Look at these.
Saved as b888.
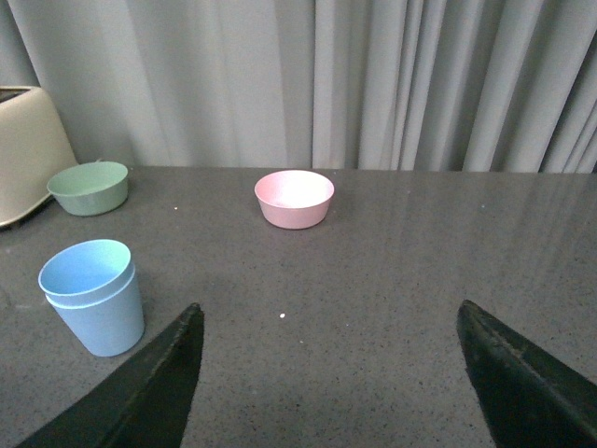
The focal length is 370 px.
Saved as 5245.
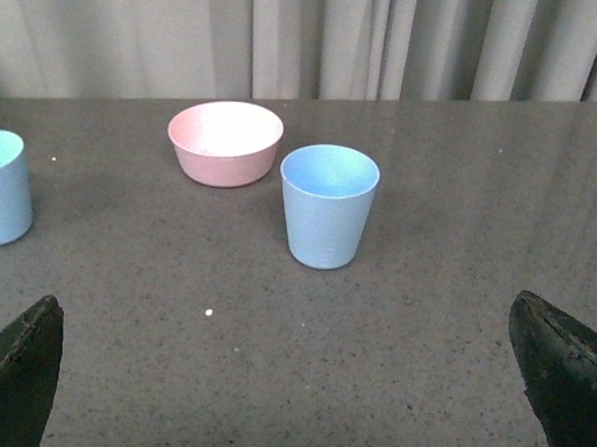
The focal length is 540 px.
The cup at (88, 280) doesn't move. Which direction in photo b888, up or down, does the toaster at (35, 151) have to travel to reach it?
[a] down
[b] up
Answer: [a] down
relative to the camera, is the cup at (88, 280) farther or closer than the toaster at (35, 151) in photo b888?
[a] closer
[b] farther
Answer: [a] closer
